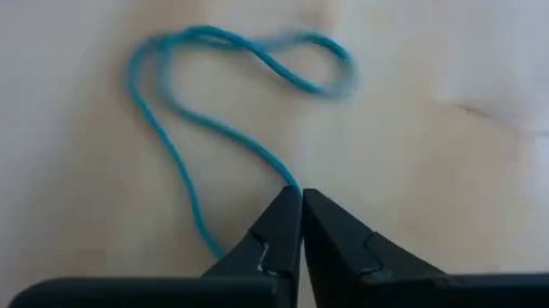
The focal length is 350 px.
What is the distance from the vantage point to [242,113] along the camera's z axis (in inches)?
4.39

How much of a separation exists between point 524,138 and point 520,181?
0.055 ft

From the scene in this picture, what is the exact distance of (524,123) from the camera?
12.7 cm

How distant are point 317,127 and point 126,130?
2.32 inches

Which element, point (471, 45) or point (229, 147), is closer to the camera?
point (229, 147)

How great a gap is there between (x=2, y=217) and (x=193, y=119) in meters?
0.057

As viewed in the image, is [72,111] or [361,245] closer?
[361,245]

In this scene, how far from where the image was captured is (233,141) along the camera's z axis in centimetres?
10.9

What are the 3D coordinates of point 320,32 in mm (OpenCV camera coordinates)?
(16, -43, 124)

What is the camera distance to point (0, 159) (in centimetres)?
9.7

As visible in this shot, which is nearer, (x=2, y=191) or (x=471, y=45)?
(x=2, y=191)

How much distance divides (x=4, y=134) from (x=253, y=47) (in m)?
0.078

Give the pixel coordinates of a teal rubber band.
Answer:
(215, 126)

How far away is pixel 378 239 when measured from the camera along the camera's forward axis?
7.2cm

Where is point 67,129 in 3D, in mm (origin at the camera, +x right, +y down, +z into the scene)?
(-60, -7, 102)

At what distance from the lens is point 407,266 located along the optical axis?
0.061 m

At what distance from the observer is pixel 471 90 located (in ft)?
0.418

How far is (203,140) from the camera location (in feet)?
0.352
